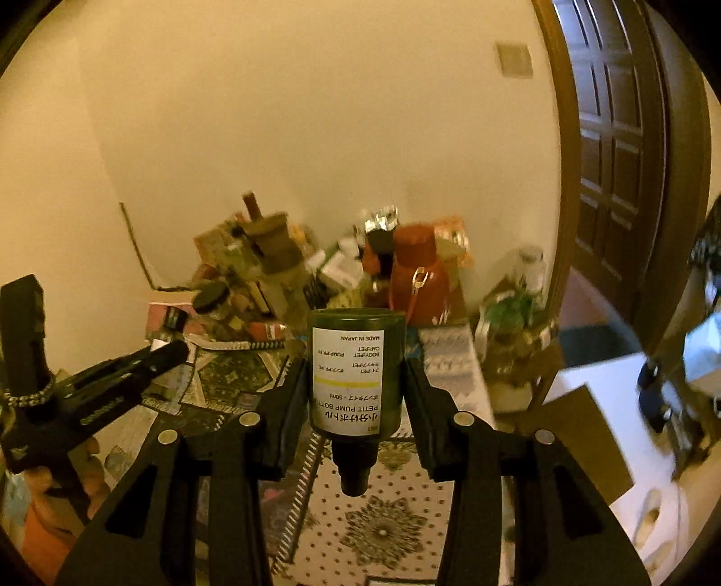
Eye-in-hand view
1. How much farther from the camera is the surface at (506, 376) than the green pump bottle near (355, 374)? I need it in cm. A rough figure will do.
about 55 cm
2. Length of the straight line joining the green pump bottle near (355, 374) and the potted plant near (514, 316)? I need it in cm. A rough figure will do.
about 65 cm
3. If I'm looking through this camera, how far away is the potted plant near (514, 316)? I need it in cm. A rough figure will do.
about 60 cm
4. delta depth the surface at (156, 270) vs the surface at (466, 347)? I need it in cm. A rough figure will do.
about 52 cm
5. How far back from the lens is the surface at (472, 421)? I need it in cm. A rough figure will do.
about 7 cm
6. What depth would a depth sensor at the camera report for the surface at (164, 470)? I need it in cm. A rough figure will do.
about 5 cm
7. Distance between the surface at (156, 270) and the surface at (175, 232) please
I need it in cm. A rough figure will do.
about 26 cm
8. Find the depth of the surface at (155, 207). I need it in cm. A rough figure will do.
about 77 cm
